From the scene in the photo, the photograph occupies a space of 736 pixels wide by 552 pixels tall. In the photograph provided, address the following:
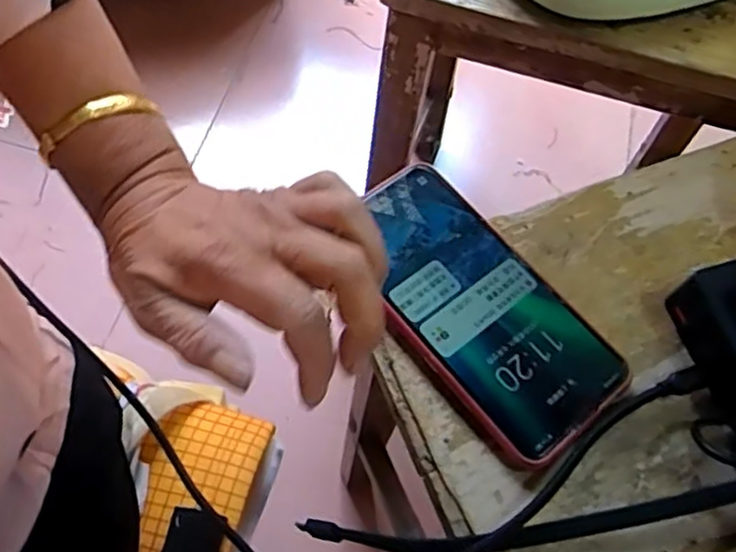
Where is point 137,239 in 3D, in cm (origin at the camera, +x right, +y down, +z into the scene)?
(-9.5, -1.5, 27.4)

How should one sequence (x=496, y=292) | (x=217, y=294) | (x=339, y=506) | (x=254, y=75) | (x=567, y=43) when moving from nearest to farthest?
1. (x=217, y=294)
2. (x=496, y=292)
3. (x=567, y=43)
4. (x=339, y=506)
5. (x=254, y=75)

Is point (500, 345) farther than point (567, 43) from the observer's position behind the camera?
No

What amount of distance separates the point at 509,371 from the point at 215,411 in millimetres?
267

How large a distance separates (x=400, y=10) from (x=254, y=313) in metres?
0.321

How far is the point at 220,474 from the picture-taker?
47.7cm

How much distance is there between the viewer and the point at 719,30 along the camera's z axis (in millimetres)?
486

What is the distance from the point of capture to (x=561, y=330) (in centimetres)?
33.8

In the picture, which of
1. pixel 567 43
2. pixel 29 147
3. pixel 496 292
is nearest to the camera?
pixel 496 292

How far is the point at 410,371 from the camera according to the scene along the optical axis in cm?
33.3

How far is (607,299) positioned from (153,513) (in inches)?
13.26

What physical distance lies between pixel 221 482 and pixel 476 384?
0.775ft

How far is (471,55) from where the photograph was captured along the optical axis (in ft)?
1.700

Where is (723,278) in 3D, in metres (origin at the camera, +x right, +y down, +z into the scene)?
(0.177, 0.001, 0.333)

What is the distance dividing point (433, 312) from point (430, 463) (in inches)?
2.90

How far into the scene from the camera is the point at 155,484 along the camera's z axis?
0.476 meters

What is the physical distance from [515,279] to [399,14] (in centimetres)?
25.5

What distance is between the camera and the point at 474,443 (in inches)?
12.60

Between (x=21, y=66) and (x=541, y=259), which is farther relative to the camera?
(x=541, y=259)

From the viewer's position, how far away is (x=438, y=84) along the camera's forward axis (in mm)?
839

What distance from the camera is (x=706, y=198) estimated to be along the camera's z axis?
0.398 metres

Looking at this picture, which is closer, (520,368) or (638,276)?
(520,368)

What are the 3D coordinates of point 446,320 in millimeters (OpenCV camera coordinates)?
(39, 22, 335)
